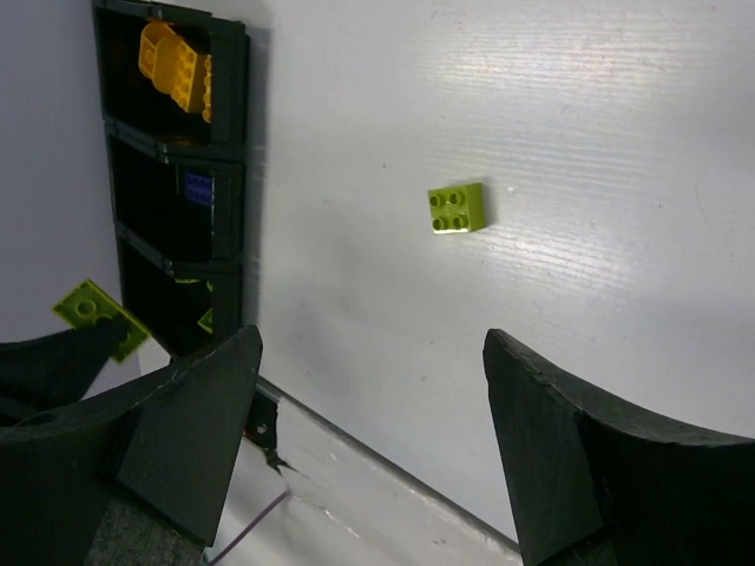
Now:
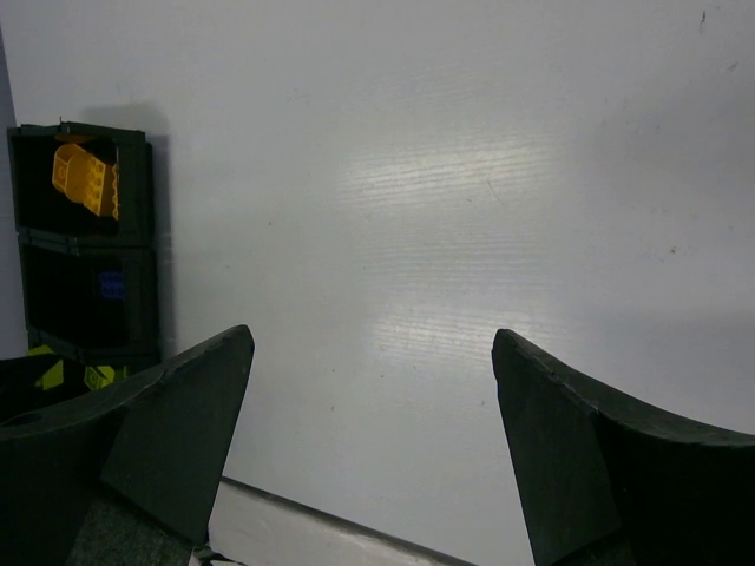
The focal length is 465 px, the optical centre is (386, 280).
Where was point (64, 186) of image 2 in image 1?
[151, 73]
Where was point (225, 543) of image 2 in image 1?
[291, 455]
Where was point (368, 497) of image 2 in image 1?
[446, 468]
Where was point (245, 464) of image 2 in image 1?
[320, 397]
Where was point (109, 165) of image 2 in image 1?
[200, 56]
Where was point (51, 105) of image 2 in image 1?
out of view
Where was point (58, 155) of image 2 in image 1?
[145, 34]
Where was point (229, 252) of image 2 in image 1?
[329, 186]
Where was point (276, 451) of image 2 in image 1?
[354, 396]
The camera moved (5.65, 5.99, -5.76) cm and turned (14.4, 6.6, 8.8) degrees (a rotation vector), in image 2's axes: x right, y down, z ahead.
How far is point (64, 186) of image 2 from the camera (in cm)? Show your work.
Match in image 1: (151, 73)
Lens distortion: small
Corrected for the turn = (151, 73) rotated by (-14.4, -6.6, -8.8) degrees = (78, 233)
Shift in y = 233 - 186 = 47 px
Pixels from centre = 233 - 280 = -47 px
Depth = (focal length · move down - pixels from centre · move ahead) / shift = (465 · 5.99 - (-47) · (-5.76)) / 47 = (2785.35 - 270.72) / 47 = 2514.63 / 47 = 53.5 cm
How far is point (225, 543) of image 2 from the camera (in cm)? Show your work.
Match in image 1: (291, 455)
Lens distortion: small
Corrected for the turn = (291, 455) rotated by (-14.4, -6.6, -8.8) degrees = (258, 634)
Shift in y = 634 - 543 = 91 px
Pixels from centre = 634 - 280 = 354 px
Depth = (focal length · move down - pixels from centre · move ahead) / shift = (465 · 5.99 - 354 · (-5.76)) / 91 = (2785.35 - (-2039.04)) / 91 = 4824.39 / 91 = 53.0 cm
